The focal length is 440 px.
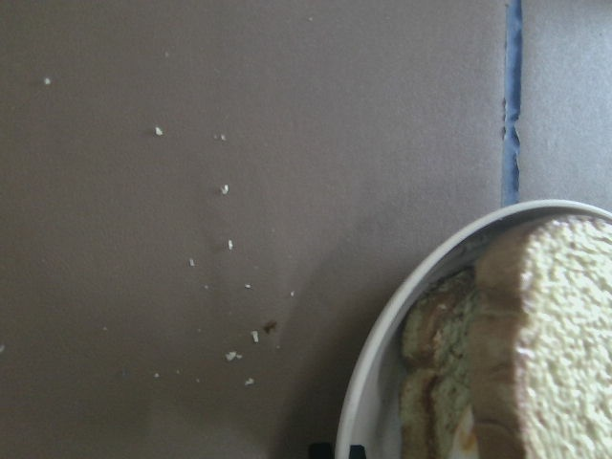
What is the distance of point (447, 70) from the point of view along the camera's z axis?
192mm

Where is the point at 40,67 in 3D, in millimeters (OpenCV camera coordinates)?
(-80, -50, 134)

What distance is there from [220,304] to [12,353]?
0.061 meters

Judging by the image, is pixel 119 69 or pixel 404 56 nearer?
pixel 119 69

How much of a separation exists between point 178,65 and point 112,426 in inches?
4.64

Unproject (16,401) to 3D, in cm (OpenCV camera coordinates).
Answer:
(-8.4, 4.9, 12.8)

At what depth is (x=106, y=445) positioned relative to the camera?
13.6 cm

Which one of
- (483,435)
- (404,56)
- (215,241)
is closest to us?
(483,435)

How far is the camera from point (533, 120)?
21.0 cm

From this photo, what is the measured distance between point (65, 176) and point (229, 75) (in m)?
0.064

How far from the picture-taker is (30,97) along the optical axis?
0.435 feet

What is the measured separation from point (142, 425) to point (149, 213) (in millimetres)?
67

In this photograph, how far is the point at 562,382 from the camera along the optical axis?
0.428 ft

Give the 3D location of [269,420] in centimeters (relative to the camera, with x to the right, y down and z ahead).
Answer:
(-1.3, 6.6, 15.5)

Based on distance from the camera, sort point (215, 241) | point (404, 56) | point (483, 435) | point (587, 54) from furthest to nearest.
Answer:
point (587, 54), point (404, 56), point (215, 241), point (483, 435)

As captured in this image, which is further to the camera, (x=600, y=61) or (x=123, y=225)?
(x=600, y=61)

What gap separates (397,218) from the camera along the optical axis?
7.05 inches

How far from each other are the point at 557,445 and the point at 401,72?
0.142 m

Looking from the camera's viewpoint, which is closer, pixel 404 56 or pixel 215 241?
pixel 215 241

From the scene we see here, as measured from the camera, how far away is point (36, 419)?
0.130m

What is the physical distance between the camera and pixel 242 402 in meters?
0.152

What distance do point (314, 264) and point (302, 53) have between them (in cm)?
7.9

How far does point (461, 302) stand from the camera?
153 millimetres
